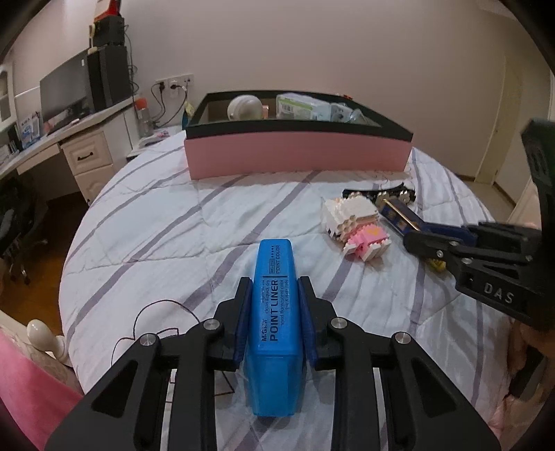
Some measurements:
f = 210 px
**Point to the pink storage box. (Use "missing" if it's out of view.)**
295,156

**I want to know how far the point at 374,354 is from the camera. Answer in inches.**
2.4 inches.

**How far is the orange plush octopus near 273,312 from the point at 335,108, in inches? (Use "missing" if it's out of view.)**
missing

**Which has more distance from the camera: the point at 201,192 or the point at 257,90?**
The point at 257,90.

